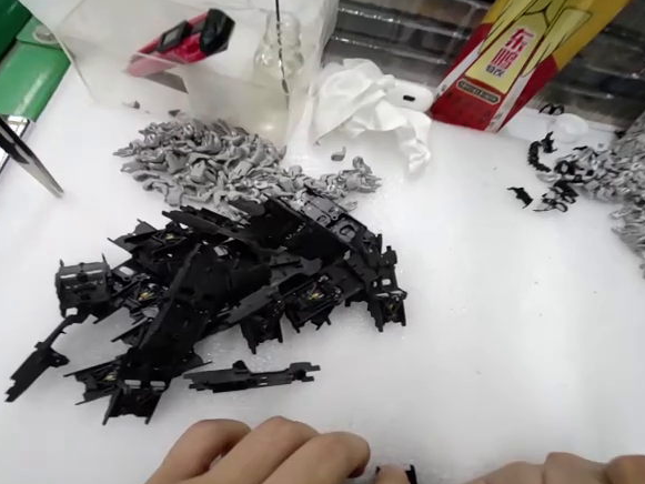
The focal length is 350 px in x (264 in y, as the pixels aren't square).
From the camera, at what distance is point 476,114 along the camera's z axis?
0.991 ft

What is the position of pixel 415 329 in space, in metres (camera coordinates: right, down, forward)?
(0.054, 0.068, 0.198)

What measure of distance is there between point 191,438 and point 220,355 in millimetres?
53

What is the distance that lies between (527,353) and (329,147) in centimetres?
21.7

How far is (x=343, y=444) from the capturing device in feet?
0.365

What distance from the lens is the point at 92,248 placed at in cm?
18.8

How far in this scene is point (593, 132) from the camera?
0.371m

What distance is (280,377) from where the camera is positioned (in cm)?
15.1

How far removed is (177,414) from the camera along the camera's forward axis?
0.145 m

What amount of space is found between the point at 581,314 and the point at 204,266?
237mm

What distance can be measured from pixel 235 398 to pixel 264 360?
0.029 m

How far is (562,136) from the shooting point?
1.175 feet

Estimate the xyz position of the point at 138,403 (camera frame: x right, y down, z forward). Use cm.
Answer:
(-8.3, 9.5, 13.8)

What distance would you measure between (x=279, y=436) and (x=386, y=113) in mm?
255

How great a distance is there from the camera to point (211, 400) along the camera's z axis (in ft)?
0.495

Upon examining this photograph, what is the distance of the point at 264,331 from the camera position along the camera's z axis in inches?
6.57

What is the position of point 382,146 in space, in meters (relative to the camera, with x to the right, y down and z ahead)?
(0.041, -0.084, 0.273)
